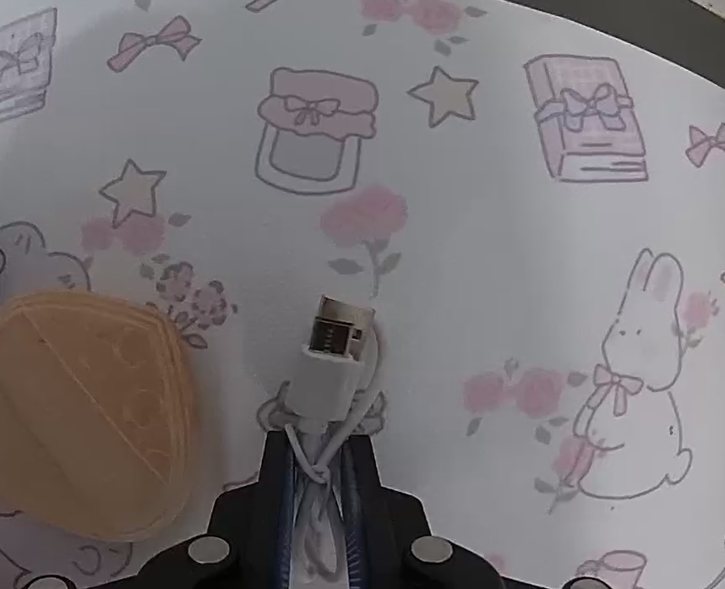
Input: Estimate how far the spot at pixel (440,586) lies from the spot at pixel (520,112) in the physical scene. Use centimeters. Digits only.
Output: 12.3
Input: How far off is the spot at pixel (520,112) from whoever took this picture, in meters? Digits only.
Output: 0.139
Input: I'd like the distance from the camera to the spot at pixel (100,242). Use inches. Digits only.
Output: 5.1
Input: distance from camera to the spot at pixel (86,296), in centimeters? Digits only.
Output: 11.3
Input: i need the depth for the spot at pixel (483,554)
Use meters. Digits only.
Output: 0.128
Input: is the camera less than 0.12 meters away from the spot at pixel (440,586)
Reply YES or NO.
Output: YES
